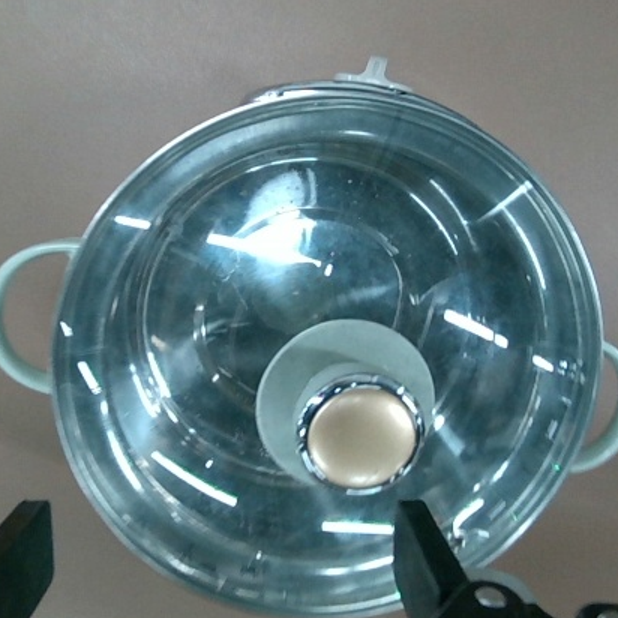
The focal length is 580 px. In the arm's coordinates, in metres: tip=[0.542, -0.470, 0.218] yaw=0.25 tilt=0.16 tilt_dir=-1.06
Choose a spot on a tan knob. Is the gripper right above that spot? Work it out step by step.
Tan knob: pixel (362, 438)
Going straight down, the gripper lands at: (230, 306)
Offset right in the picture ≈ 0.046 m
Offset up in the picture ≈ 0.006 m (measured parallel to the ground, though from here the point appears below the landing spot)
Picture right, in the arm's axes = (cos(yaw), sin(yaw)) = (cos(0.25), sin(0.25)) = (0.969, 0.247)
Picture up, in the arm's axes = (-sin(yaw), cos(yaw)) = (-0.247, 0.969)
Move = offset right × picture right + offset up × picture up = 0.046 × (0.969, 0.247) + 0.006 × (-0.247, 0.969) = (0.043, 0.017) m
New position = tip + move = (0.542, -0.470) + (0.043, 0.017) = (0.585, -0.453) m
Length of the move = √(0.043² + 0.017²) = 0.046 m
Lined up (within 0.02 m)? 0.046 ≥ 0.02, so no
